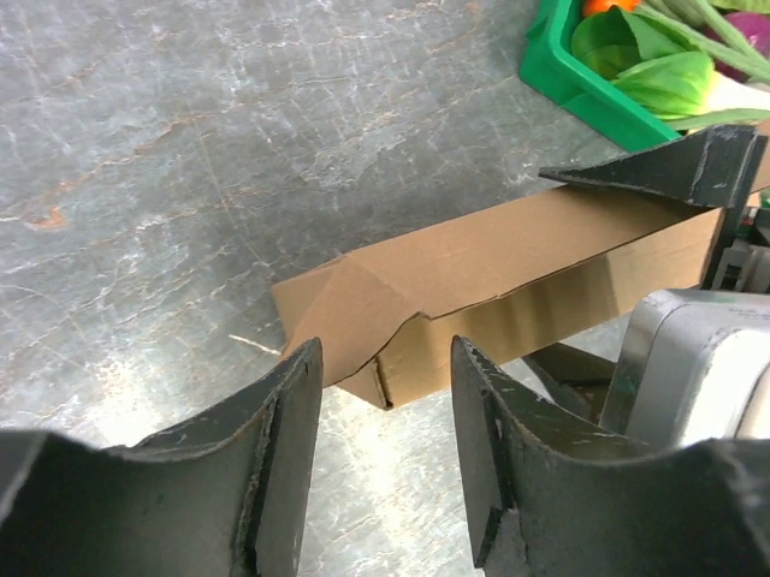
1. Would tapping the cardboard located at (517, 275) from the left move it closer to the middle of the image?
no
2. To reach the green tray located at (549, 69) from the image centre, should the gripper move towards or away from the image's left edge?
away from
